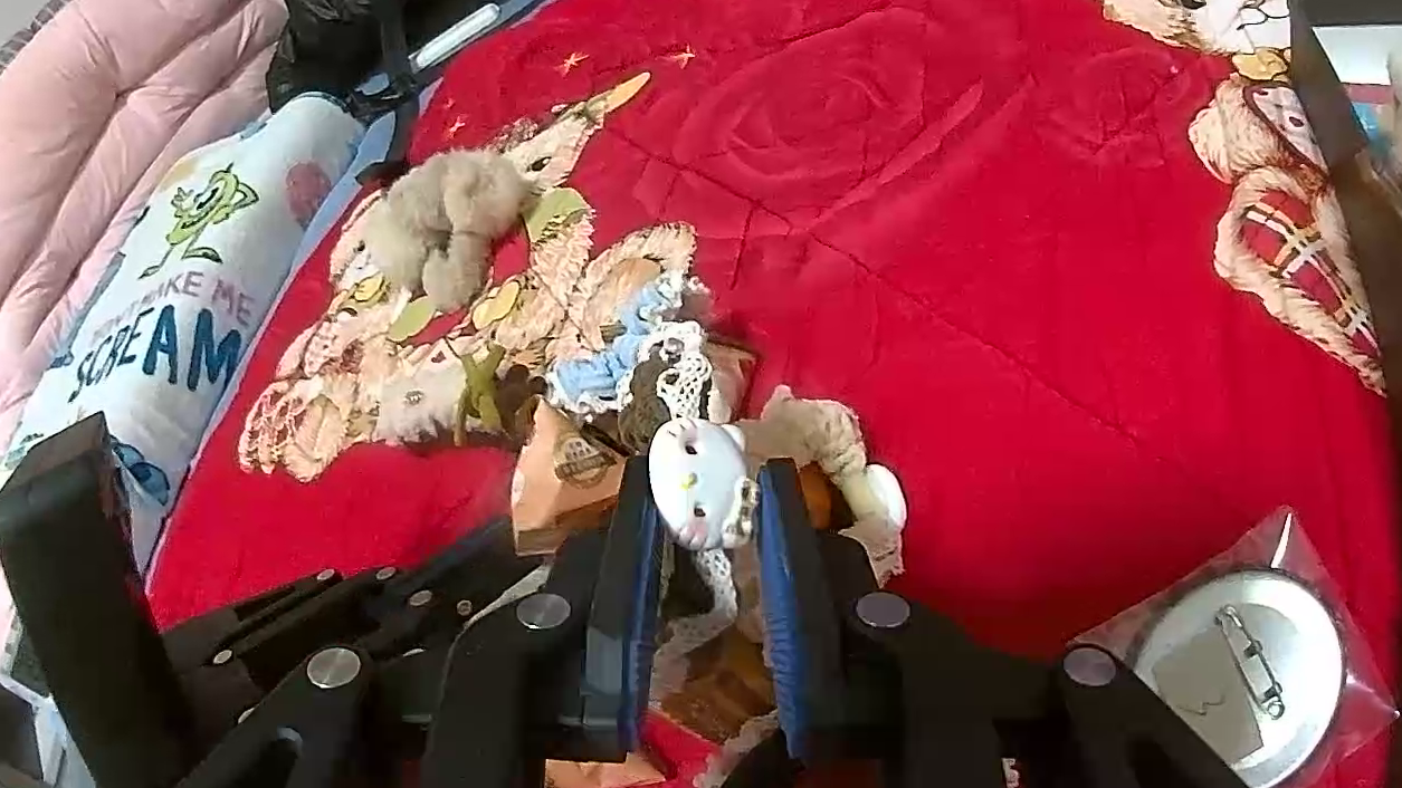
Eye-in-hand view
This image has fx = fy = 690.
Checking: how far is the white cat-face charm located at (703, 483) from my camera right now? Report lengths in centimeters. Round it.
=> 11
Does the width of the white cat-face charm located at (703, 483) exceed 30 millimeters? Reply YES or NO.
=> NO
